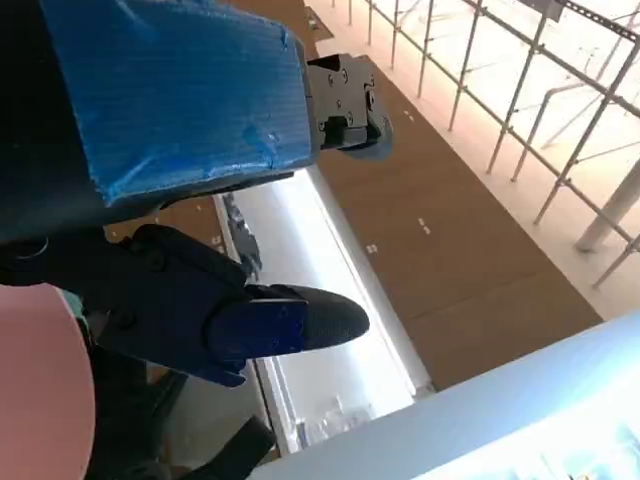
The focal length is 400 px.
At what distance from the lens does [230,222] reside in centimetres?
243.0

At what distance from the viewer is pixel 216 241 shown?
228.1 centimetres

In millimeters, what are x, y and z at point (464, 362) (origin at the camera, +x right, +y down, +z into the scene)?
(674, 573, 1838)

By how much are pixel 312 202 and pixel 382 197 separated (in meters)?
0.46

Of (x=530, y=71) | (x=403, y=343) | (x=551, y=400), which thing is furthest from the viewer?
(x=530, y=71)

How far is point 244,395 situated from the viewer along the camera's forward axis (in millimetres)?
1641

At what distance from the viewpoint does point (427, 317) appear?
1.98m

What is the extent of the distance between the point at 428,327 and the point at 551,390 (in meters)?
0.94

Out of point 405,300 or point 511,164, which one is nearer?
point 405,300

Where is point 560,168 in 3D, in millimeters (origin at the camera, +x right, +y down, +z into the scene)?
(1652, -487, 2695)

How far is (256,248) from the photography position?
238.5 centimetres

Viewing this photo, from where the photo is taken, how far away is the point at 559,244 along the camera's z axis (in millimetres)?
2503

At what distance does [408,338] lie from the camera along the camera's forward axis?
76.23 inches

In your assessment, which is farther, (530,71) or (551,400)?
(530,71)

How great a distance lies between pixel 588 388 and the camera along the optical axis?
1.01 metres

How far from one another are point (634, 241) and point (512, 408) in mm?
1827

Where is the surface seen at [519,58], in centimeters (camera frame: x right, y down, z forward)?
(142.5, -129.2, 280.7)

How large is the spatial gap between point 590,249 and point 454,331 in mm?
1203

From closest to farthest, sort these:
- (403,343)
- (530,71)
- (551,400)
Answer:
(551,400)
(403,343)
(530,71)

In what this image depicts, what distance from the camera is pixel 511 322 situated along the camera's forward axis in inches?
75.82

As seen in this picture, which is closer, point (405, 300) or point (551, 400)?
point (551, 400)

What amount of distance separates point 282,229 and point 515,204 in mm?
1618

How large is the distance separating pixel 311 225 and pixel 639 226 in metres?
1.89
